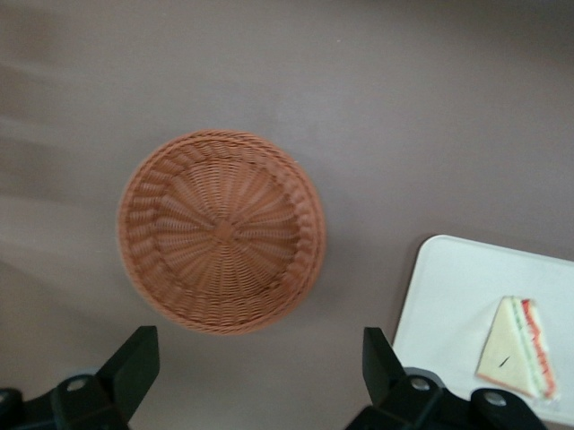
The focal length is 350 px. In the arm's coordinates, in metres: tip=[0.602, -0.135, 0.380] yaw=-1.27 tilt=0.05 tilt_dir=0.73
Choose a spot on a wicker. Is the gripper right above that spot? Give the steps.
Wicker: at (221, 221)
Spot straight below the gripper: (285, 225)
Error right in the image ≈ -0.095 m
Error up in the image ≈ 0.007 m
Image right, in the arm's axes = (cos(yaw), sin(yaw)) = (cos(-1.27), sin(-1.27)) = (0.296, -0.955)
Image up, in the arm's axes = (-sin(yaw), cos(yaw)) = (0.955, 0.296)
Move = error right · image right + error up · image up = -0.095 · (0.296, -0.955) + 0.007 · (0.955, 0.296) = (-0.021, 0.093) m
Goal = tip + move = (0.602, -0.135) + (-0.021, 0.093) = (0.581, -0.042) m
Length of the move = √((-0.021)² + 0.093²) = 0.095 m
Lined up (within 0.02 m)? 0.095 ≥ 0.02, so no
